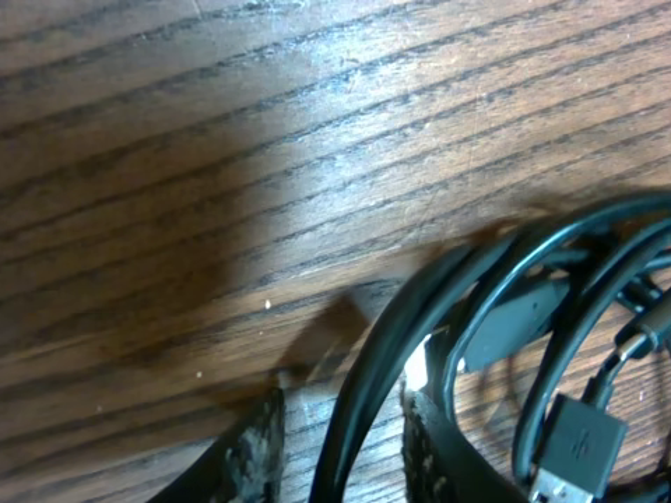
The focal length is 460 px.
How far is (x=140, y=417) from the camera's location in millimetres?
90

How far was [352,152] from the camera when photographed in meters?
0.089

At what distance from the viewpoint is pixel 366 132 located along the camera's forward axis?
0.088m

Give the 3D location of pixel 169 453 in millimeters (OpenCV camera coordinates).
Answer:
(-34, 42, 94)

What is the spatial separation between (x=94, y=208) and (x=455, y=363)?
7.5cm

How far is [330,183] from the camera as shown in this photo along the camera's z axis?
89 mm

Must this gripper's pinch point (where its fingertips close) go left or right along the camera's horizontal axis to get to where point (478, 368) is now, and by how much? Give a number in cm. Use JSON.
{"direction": "right", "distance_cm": 3.0}

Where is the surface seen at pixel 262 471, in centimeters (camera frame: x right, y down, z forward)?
(-1.2, 3.6, 7.5)

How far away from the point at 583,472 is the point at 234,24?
0.113 metres

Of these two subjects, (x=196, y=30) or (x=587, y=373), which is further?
(x=587, y=373)

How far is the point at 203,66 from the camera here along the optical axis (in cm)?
7.8

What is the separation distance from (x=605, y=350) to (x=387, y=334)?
2.78 inches

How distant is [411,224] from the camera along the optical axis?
96mm

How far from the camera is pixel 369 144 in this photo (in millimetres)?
89

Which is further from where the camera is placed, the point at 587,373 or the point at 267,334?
the point at 587,373

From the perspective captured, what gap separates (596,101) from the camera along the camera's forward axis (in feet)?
0.331

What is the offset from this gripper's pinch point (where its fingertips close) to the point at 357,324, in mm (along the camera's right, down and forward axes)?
(3, -18, 3)

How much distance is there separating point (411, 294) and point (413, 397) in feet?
0.069

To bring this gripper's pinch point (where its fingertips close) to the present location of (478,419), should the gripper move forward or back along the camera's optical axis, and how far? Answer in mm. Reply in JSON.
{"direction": "forward", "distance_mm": 20}

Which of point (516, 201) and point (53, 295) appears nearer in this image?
point (53, 295)

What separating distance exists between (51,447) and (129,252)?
0.135 ft

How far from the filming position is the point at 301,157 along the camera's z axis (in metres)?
0.086

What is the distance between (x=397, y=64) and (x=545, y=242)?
0.159 ft

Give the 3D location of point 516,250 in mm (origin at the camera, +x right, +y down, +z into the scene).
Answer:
(39, 0, 97)

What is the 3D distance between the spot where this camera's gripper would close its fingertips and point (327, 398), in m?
0.007
